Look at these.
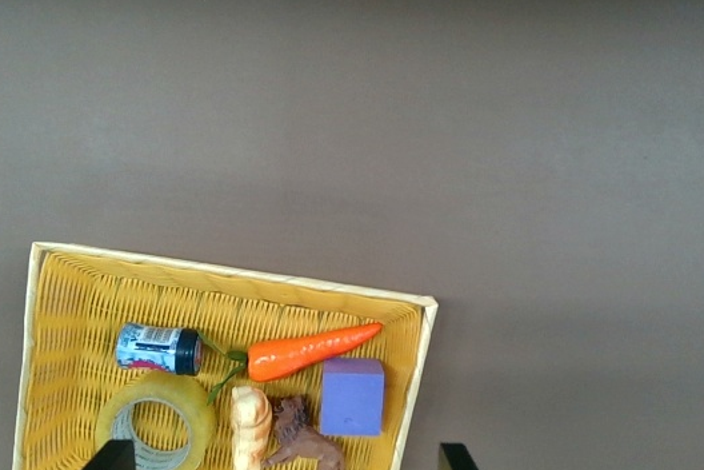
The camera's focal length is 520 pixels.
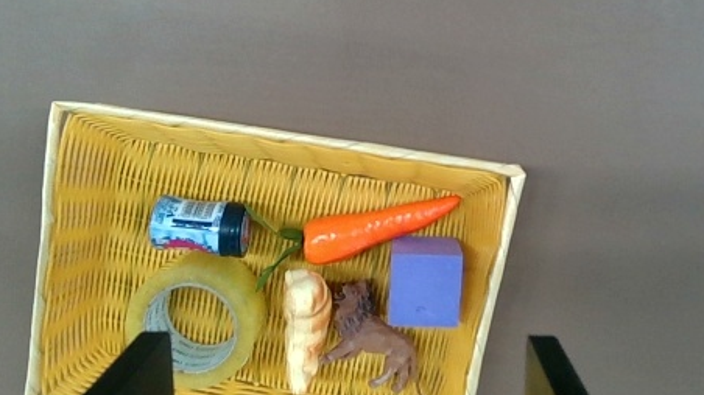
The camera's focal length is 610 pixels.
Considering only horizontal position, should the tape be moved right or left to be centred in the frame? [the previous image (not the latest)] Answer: Right.
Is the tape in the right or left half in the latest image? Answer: Left.
